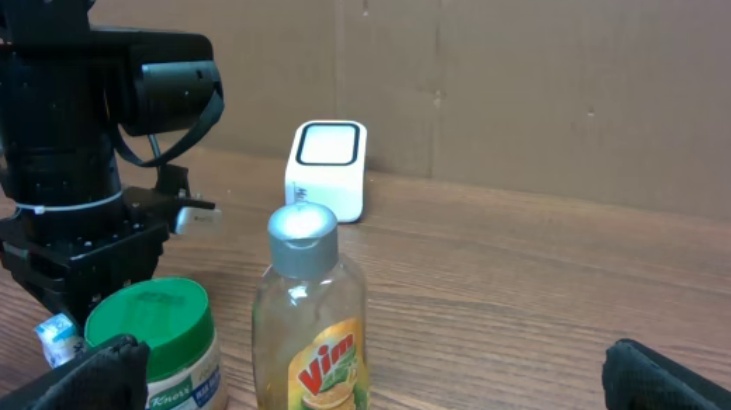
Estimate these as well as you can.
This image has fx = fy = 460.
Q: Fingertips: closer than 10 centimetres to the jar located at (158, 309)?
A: no
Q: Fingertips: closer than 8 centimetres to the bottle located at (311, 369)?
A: no
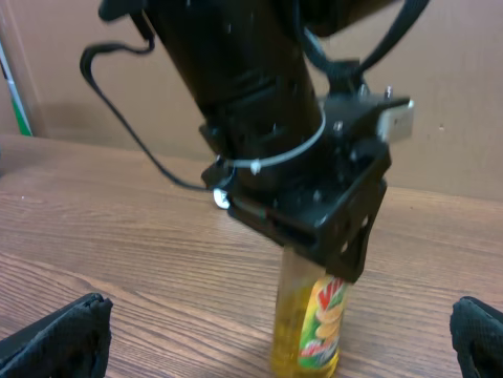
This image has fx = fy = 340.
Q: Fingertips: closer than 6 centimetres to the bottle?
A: no
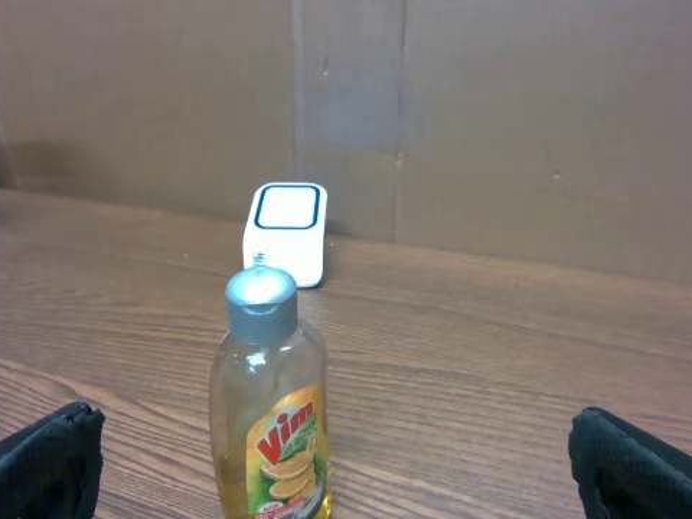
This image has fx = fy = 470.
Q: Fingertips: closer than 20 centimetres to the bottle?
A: yes
